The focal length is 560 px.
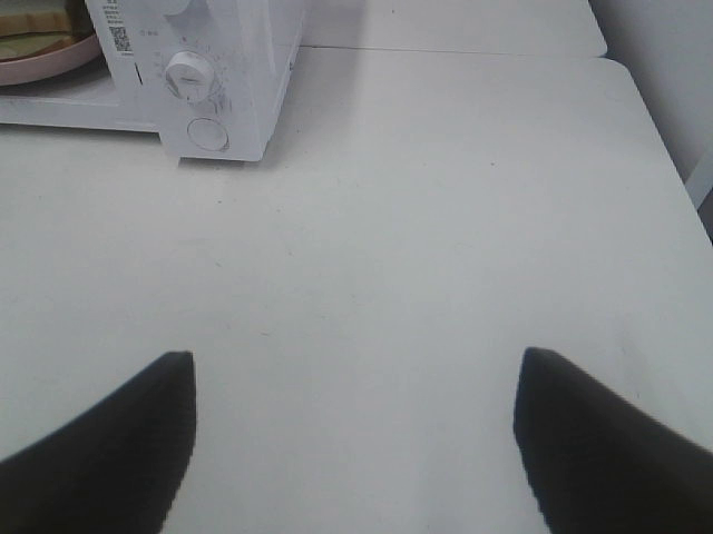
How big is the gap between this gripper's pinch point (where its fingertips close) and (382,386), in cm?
27.5

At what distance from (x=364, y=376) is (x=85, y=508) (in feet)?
1.073

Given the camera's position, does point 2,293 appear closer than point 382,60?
Yes

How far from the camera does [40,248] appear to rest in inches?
18.63

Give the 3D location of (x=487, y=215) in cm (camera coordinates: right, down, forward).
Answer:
(11.8, -2.7, 50.2)

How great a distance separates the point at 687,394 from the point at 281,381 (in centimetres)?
27.9

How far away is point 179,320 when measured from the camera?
1.392 feet

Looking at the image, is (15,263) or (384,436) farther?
(15,263)

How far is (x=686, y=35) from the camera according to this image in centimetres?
59.6

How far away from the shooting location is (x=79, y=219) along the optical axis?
497 millimetres

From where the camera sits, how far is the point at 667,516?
0.226 feet

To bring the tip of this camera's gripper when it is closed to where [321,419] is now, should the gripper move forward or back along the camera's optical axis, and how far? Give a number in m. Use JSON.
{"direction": "forward", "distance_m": 0.250}

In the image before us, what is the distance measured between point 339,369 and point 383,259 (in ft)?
0.359

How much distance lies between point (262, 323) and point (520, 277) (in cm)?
21.0

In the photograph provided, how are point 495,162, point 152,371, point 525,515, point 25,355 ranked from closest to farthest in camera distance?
point 152,371 < point 525,515 < point 25,355 < point 495,162

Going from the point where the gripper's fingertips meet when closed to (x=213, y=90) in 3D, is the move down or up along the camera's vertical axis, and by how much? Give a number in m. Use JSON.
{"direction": "up", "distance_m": 0.162}

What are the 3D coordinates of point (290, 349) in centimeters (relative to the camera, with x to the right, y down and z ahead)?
(-4.8, 7.6, 40.6)

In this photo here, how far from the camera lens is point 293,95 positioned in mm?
631

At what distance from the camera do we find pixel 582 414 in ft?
0.302

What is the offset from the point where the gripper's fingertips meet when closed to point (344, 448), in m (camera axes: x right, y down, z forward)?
(-0.008, 0.099, 0.237)

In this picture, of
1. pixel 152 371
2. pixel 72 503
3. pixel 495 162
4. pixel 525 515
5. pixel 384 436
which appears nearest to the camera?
pixel 72 503

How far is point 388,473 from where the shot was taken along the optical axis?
0.347m

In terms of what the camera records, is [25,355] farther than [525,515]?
Yes

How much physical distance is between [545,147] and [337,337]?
30.9 cm

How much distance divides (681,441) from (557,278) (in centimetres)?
38.7

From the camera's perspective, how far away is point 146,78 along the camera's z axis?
1.539ft

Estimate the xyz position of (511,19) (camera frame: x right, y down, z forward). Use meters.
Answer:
(0.209, -0.304, 0.753)
